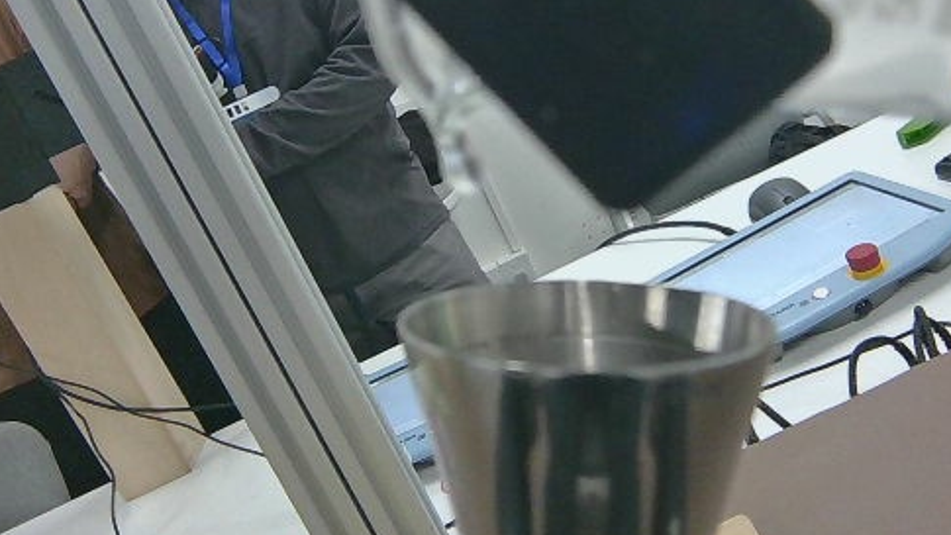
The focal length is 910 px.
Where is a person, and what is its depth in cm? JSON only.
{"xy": [297, 130], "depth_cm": 137.3}
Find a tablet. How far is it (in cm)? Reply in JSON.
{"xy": [818, 265], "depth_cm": 88.2}
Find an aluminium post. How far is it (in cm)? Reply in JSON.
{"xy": [150, 191], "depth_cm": 45.8}
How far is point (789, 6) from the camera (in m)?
0.14
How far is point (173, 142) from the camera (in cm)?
45.5
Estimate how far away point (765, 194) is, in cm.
110.8
